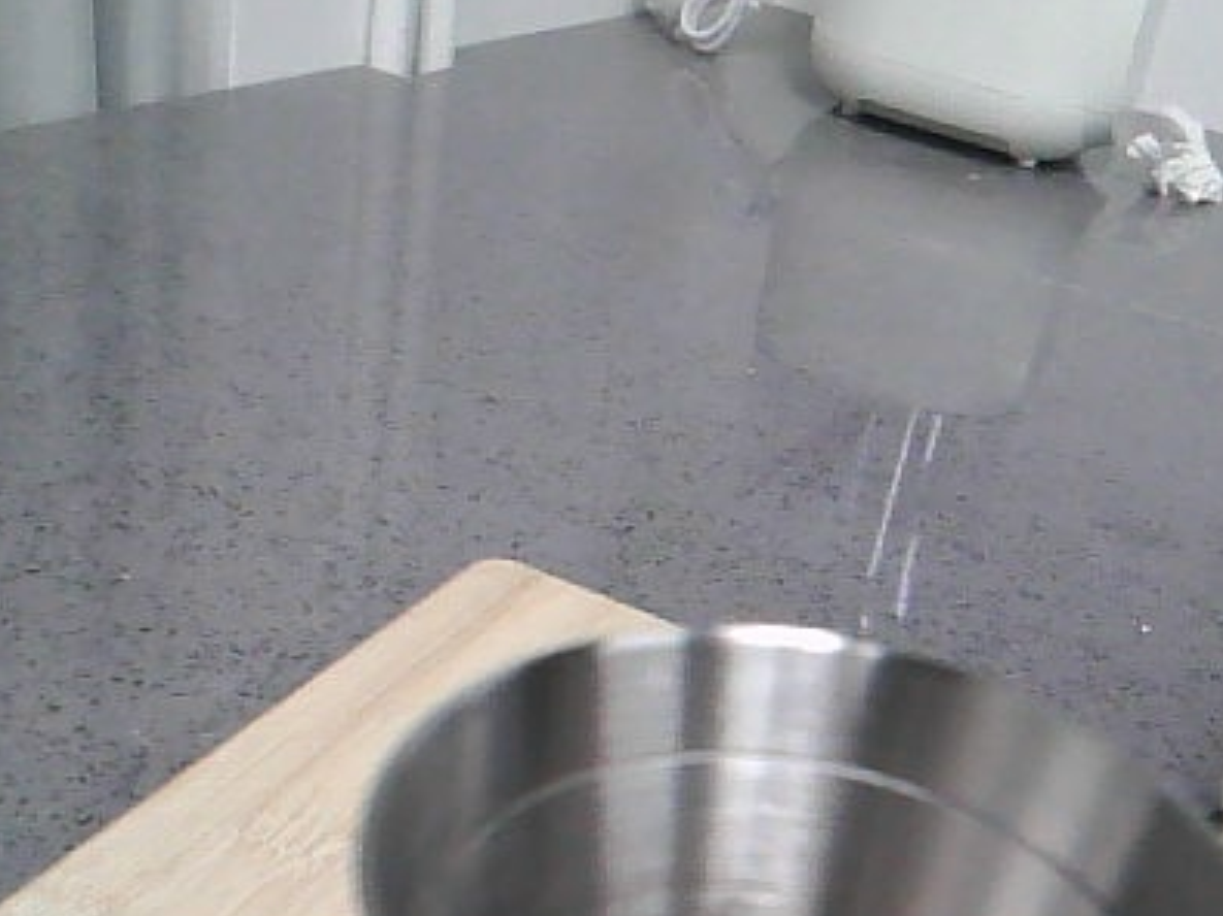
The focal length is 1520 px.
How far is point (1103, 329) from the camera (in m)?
0.71
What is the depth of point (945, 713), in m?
0.10
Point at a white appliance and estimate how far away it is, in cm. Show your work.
Pixel: (992, 41)
Edges: (815, 66), (1144, 66)
Size in the image = 1144 - 815 = 329 px
Physical size ≈ 20.9 cm
Distance = focal length × physical size / size in the image = 1520 × 20.9 / 329 = 96.6 cm
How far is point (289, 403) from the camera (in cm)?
45.9
